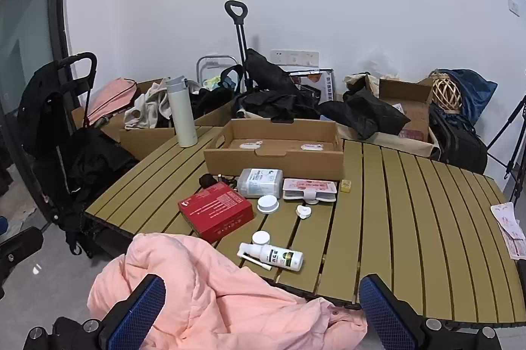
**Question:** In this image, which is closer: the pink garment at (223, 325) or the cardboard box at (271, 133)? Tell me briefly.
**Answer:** The pink garment is closer to the camera.

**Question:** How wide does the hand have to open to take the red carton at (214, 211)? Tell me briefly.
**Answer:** Close to 10.7 cm.

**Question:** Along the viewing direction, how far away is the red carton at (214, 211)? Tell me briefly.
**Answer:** It's 40.3 cm away.

